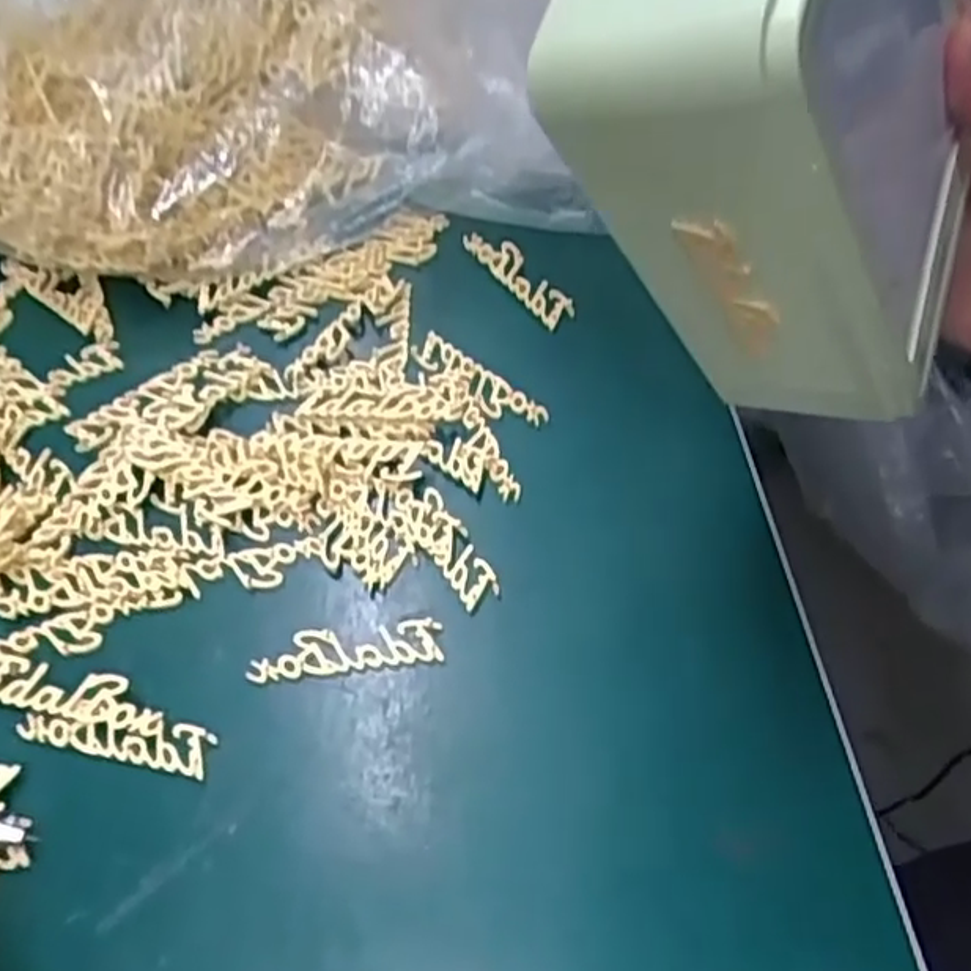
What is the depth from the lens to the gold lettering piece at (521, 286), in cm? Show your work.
Opposite edges: (466, 234), (559, 324)
Physical size across the view: about 4.8 cm
Size in pixels = sqrt((559 - 466)^2 + (324 - 234)^2) = 129 px
Focal length: about 980 px
Depth = focal length * physical size / size in pixels = 980 * 4.8 / 129 = 36.5 cm
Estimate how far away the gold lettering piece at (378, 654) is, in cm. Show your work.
Opposite edges: (245, 673), (443, 652)
Physical size across the view: about 5.7 cm
Size in pixels = sqrt((443 - 245)^2 + (673 - 652)^2) = 199 px
Depth = focal length * physical size / size in pixels = 980 * 5.7 / 199 = 28.1 cm
